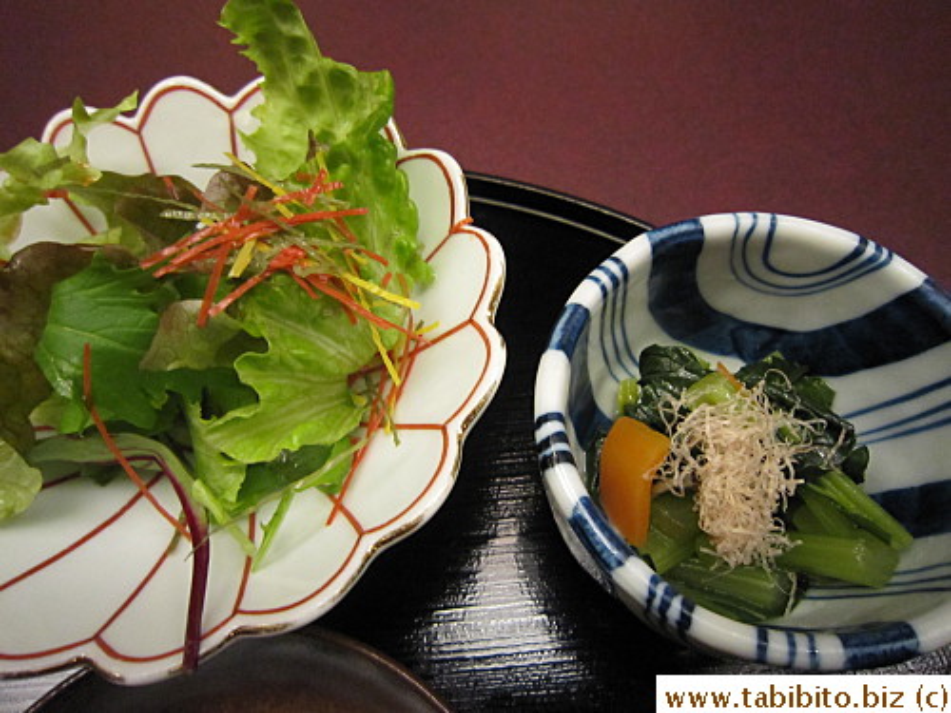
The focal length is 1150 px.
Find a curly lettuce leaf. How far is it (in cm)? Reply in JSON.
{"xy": [293, 375], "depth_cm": 25.0}
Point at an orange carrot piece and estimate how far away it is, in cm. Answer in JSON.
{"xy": [630, 476], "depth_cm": 23.5}
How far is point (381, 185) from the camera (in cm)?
26.8
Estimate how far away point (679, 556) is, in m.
0.239
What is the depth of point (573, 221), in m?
0.296
